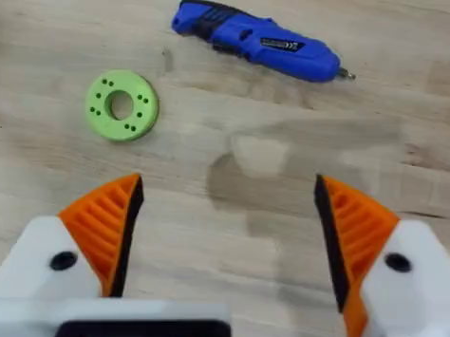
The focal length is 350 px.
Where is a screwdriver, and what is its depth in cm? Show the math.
Pixel: (256, 38)
Edge pixels: (257, 63), (271, 20)
Size in the image = √((271 − 257)² + (63 − 20)²) = 45 px
Physical size ≈ 5.2 cm
Depth = focal length × physical size / size in the image = 350 × 5.2 / 45 = 40.4 cm
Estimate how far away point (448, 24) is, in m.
0.427
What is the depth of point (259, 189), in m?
0.449
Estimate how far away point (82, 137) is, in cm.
45.9
